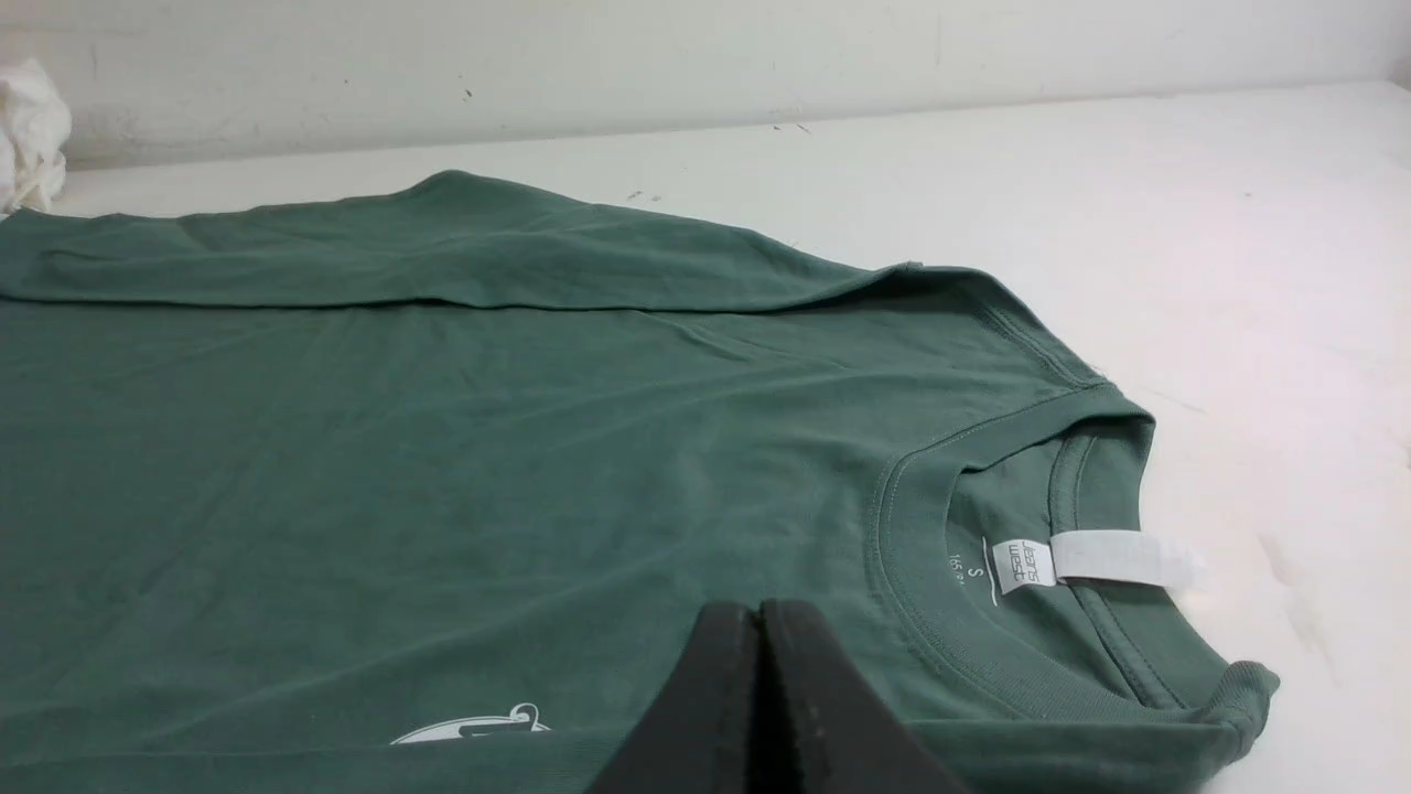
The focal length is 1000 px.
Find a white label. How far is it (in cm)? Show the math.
Position in the image: (1021, 555)
Edge pixels: (996, 569), (1051, 559)
Size in pixels = √((1051 - 996)² + (569 - 559)²) = 56 px
Physical size ≈ 1.7 cm
Distance from the camera = focal length × physical size / size in pixels = 1000 × 1.7 / 56 = 30.4 cm
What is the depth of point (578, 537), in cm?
34.9
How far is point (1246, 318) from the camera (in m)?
0.46
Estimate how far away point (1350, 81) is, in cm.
72.9
